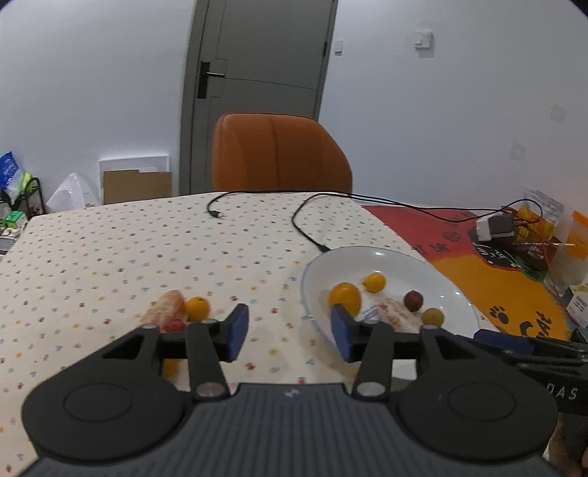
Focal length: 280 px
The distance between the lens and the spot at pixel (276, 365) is 22 centimetres.
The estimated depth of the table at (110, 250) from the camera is 32 centimetres.
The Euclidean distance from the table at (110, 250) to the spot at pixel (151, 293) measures 12 centimetres.
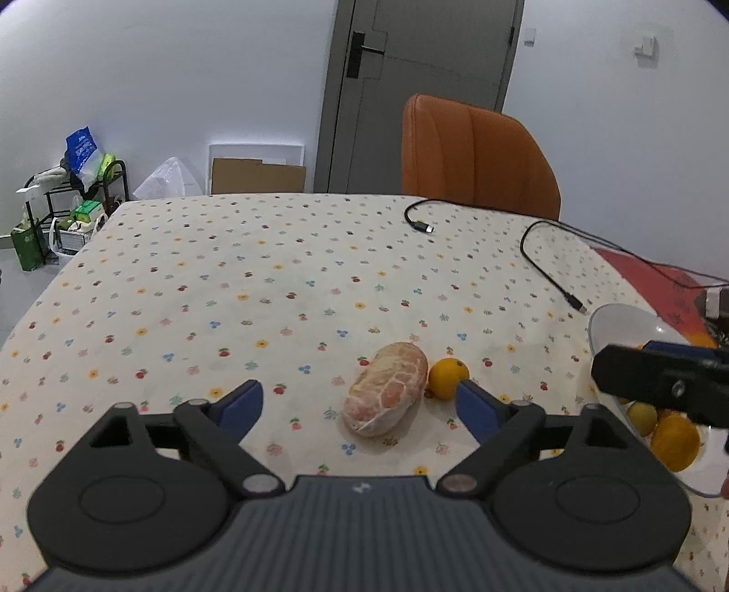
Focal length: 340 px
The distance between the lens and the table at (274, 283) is 26 centimetres.
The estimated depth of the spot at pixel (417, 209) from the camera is 43 centimetres.
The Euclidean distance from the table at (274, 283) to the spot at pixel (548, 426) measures 22 centimetres.
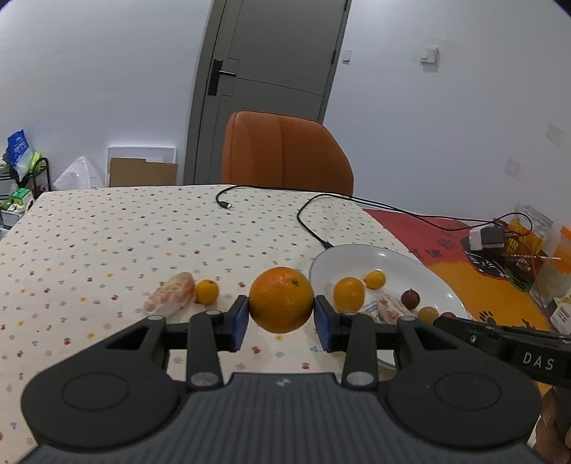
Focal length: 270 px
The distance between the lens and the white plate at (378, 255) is 35 centimetres.
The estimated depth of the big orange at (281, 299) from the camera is 14 centimetres.
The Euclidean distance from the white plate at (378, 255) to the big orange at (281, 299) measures 25 centimetres.
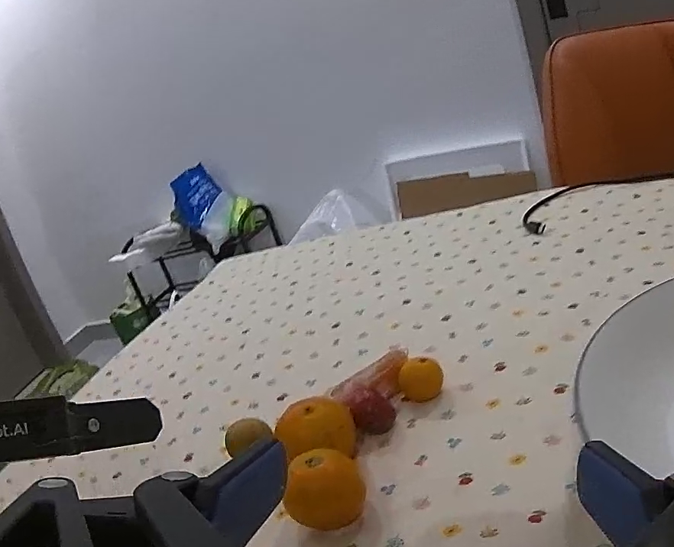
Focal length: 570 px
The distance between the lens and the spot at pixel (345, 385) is 31 centimetres.
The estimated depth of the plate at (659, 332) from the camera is 25 centimetres.
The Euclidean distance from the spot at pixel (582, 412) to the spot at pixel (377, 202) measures 174 centimetres.
